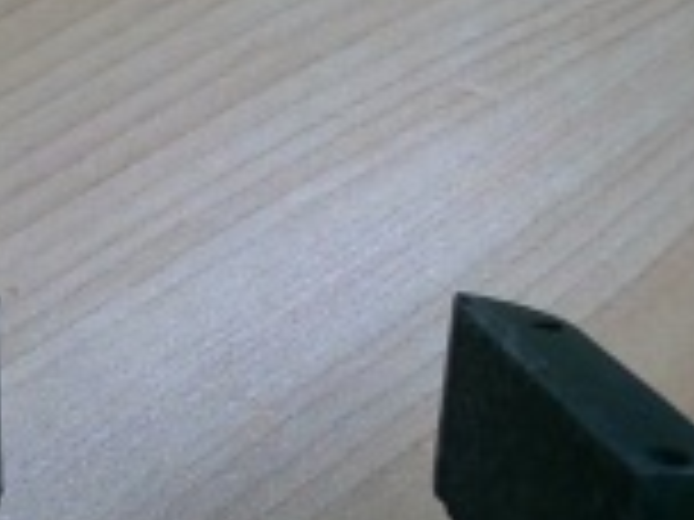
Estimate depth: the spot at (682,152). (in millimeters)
Close to 184 mm.

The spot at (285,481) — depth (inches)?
5.5 in or so.

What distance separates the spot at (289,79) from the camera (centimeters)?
Roughly 18.2 cm from the viewpoint.

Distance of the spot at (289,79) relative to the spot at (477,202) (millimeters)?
I get 40 mm.

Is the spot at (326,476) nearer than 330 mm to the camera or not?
Yes

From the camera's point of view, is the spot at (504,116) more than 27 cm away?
No

